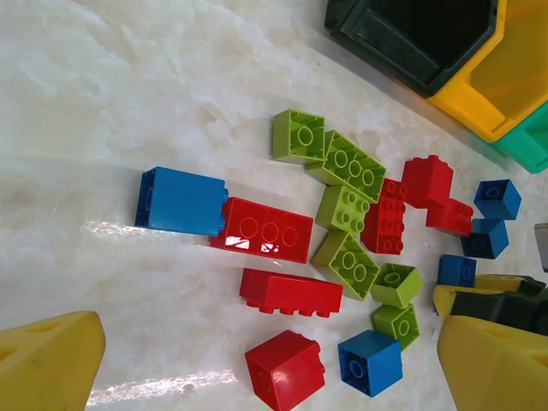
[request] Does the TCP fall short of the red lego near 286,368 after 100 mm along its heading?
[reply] no
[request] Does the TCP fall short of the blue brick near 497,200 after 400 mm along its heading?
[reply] no
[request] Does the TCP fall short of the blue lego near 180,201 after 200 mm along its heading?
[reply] no
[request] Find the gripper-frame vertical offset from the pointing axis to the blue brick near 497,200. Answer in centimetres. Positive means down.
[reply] 8.6
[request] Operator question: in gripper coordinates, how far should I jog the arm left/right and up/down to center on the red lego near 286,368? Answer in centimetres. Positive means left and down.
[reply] (-1.0, 10.9)
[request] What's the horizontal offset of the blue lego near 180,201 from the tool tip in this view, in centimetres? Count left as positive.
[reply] 4.7
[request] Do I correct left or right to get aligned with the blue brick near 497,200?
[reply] right
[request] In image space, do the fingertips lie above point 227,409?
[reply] yes
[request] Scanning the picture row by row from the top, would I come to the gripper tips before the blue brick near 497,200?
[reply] no
